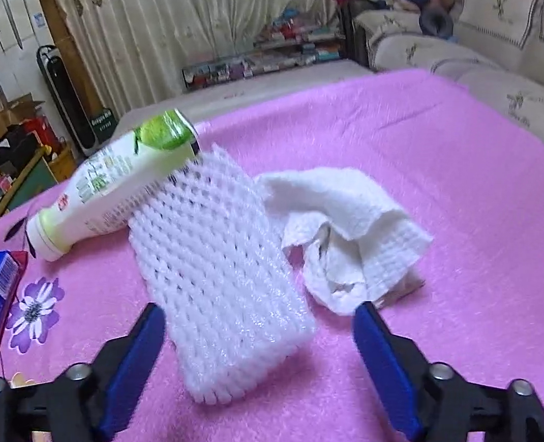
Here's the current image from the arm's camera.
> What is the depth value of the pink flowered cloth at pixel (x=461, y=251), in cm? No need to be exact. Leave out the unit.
16
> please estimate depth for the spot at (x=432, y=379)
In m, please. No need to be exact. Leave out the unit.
0.07
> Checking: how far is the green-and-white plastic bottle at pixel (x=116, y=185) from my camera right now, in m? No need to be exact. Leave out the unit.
0.19
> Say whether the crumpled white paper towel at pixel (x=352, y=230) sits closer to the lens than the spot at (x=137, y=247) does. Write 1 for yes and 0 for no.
1
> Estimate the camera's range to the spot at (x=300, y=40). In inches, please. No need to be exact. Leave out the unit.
83
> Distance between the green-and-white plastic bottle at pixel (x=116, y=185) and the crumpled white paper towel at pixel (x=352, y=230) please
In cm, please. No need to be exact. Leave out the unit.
15
